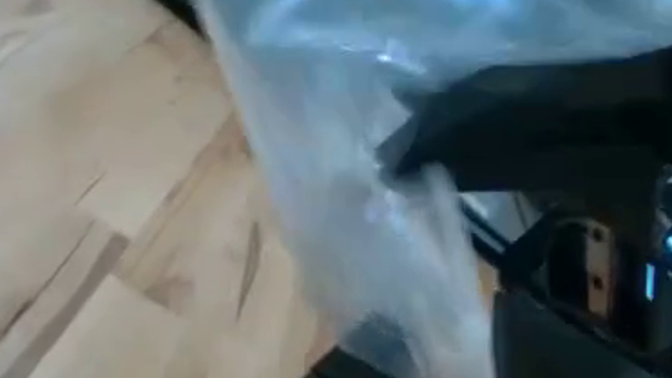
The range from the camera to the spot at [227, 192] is 43.0 centimeters.
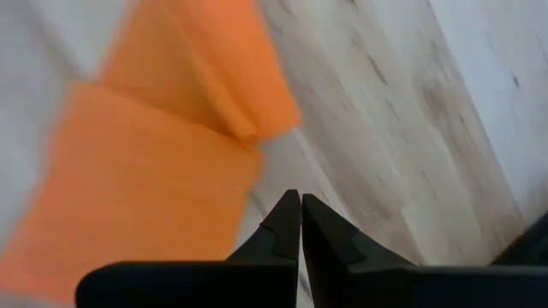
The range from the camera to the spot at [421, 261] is 21.0 centimeters.
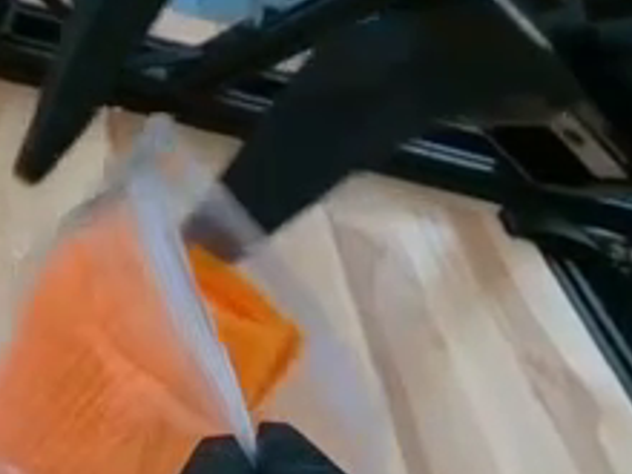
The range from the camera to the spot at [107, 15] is 15.7 centimeters.
